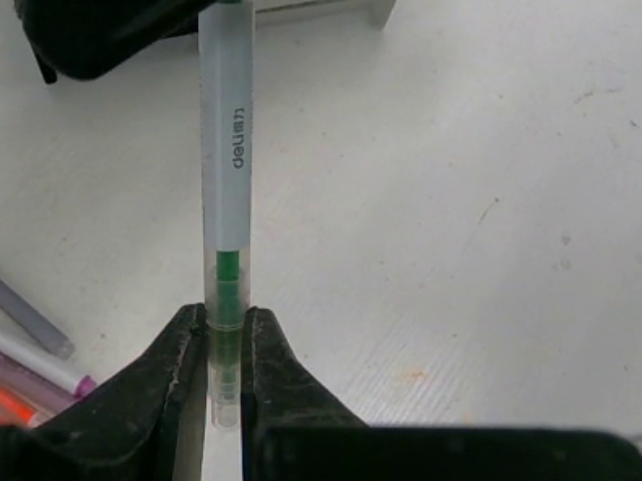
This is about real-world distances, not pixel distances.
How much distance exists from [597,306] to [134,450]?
37.6cm

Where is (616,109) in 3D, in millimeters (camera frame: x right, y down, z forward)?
(192, -86, 440)

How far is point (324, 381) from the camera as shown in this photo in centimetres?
34.8

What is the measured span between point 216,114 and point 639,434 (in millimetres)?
349

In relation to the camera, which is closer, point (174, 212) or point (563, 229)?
point (174, 212)

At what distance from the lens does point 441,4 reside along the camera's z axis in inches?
17.34

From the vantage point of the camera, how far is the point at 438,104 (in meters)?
0.415

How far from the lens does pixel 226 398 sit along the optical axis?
156 mm

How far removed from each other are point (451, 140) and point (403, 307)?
0.113m

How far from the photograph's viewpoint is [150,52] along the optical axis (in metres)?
0.387

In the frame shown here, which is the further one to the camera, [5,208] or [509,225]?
[509,225]

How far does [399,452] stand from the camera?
0.034 metres

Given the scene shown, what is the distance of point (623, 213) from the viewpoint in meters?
0.416

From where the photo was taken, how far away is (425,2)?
1.439ft

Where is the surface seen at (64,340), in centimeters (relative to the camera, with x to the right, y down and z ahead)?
(-13.4, 5.2, 31.9)

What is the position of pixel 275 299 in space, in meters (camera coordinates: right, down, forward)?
(-0.026, 0.033, 0.356)

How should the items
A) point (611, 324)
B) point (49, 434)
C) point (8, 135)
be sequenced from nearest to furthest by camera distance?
1. point (49, 434)
2. point (8, 135)
3. point (611, 324)

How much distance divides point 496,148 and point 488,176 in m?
0.020

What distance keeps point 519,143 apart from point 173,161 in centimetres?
21.7

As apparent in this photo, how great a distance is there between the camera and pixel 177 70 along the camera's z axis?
38.7 cm

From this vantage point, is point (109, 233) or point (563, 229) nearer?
point (109, 233)

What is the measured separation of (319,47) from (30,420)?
0.279 meters

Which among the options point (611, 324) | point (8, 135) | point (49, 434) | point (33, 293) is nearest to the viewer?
point (49, 434)
